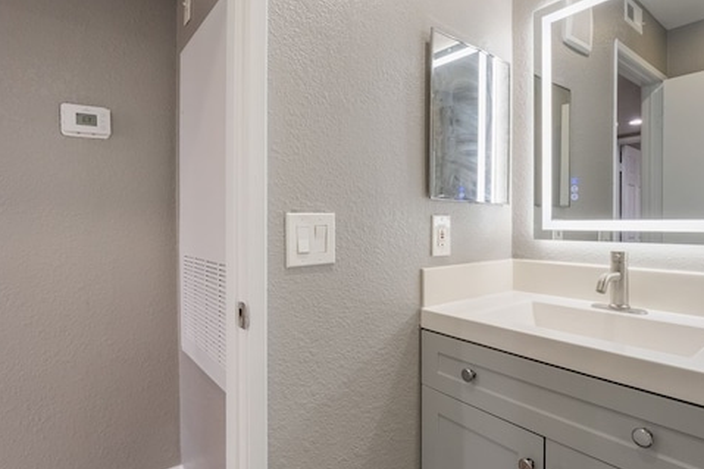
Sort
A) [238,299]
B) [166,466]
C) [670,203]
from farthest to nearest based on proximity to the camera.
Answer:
[166,466]
[670,203]
[238,299]

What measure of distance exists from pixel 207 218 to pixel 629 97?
1.52m

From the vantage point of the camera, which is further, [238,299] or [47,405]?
[47,405]

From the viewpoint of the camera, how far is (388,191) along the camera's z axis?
43.7 inches

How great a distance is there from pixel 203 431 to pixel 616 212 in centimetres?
175

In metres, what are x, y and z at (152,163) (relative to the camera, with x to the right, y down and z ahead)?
(-0.92, -0.33, 1.92)

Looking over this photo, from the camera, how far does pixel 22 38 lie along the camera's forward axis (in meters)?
1.64

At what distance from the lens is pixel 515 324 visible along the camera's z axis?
100 centimetres

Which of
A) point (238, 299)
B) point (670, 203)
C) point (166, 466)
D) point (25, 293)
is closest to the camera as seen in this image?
point (238, 299)

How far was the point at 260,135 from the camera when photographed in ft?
2.90

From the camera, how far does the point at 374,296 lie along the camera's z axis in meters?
1.09

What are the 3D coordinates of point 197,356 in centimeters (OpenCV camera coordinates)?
(-62, 49, 171)

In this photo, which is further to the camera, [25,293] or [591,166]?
[25,293]

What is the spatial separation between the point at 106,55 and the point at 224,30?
2.56 ft

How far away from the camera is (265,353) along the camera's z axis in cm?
91

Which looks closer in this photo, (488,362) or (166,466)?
(488,362)

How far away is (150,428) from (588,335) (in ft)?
6.25

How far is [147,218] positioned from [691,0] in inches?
85.9

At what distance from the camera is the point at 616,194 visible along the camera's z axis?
1.23 m

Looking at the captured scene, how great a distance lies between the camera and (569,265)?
4.31 feet

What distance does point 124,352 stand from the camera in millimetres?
1886

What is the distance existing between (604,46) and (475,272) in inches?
34.6

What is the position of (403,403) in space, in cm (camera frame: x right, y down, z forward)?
(15, 49, 117)
